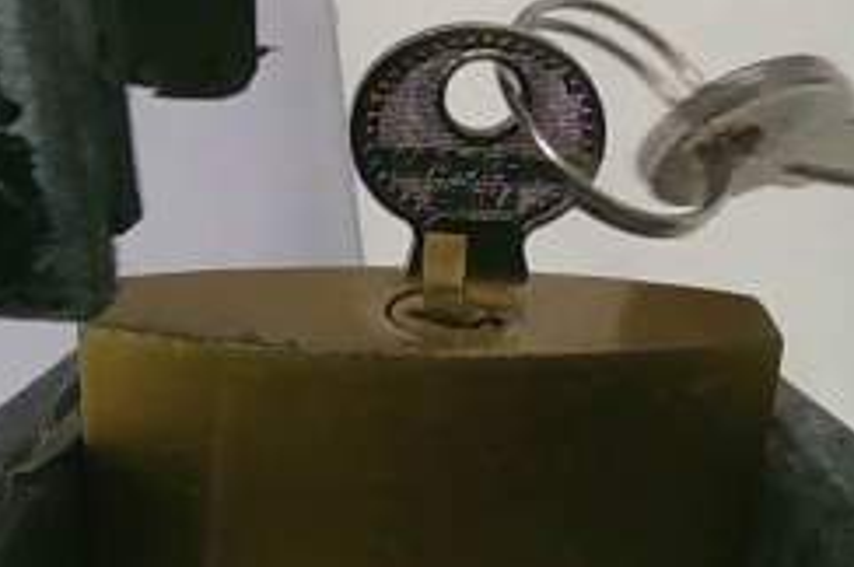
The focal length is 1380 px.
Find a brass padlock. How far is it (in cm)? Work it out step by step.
Pixel: (418, 523)
Edges: (82, 411), (768, 411)
Apparent size = 768 − 82 = 686 px
Actual size ≈ 5.6 cm
Distance = focal length × actual size ÷ apparent size = 1380 × 5.6 ÷ 686 = 11.3 cm
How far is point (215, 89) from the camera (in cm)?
11.8
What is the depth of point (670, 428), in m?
0.110
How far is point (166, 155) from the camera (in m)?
0.695
